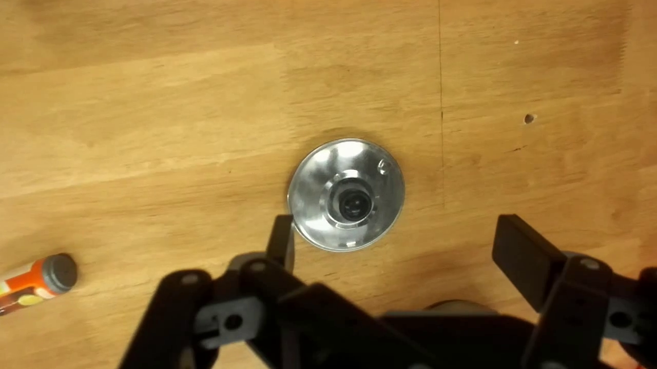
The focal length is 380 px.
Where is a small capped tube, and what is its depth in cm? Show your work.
Position in the image: (36, 283)
Edge pixels: (29, 264), (42, 300)
Size in the image = √((42 - 29)² + (300 - 264)²) = 38 px
Real size ≈ 2.7 cm
Distance from the camera = focal length · real size / size in the image = 380 · 2.7 / 38 = 27.0 cm
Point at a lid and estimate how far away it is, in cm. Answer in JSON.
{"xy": [346, 195], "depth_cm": 30.1}
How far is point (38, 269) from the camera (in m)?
0.265
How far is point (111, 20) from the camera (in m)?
0.251
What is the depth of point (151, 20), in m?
0.255
